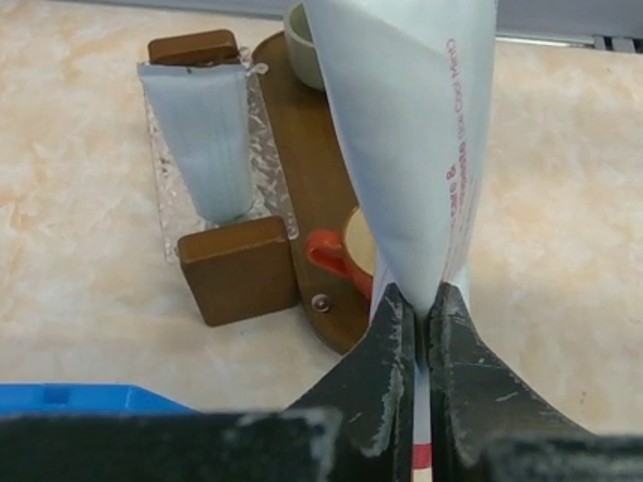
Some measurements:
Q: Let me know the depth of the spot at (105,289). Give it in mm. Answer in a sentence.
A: The image puts the spot at (105,289) at a depth of 449 millimetres.
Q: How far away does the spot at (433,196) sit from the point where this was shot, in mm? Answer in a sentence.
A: The estimated depth of the spot at (433,196) from the camera is 113 millimetres.
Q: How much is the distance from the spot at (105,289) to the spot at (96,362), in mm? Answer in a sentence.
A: The actual distance between the spot at (105,289) and the spot at (96,362) is close to 51 millimetres.
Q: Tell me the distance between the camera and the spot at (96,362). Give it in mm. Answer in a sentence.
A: Looking through the camera, the spot at (96,362) is about 420 millimetres away.
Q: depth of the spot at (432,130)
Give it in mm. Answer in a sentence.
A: From where the picture was taken, the spot at (432,130) is about 106 millimetres away.
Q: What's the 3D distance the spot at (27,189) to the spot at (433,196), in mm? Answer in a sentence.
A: The straight-line distance between the spot at (27,189) and the spot at (433,196) is 449 millimetres.
